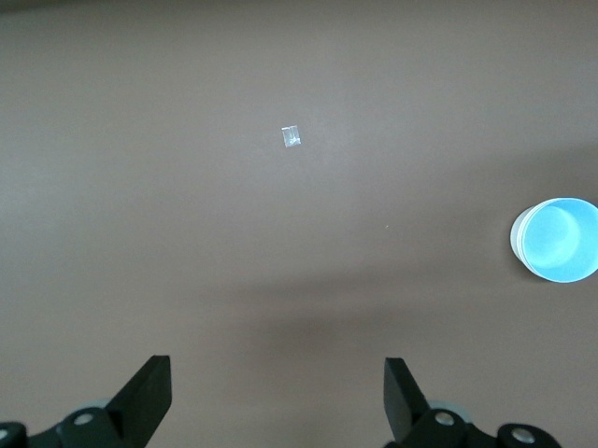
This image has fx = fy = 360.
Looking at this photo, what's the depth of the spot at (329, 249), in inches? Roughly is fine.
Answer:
That's 23 in.
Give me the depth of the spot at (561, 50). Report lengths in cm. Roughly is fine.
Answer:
53 cm.
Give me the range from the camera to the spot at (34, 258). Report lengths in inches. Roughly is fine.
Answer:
24 in from the camera.
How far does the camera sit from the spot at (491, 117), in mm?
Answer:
Looks like 544 mm.
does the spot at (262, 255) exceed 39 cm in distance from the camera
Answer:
yes
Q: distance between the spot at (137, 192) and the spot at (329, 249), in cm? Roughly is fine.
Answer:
Best guess: 32 cm.
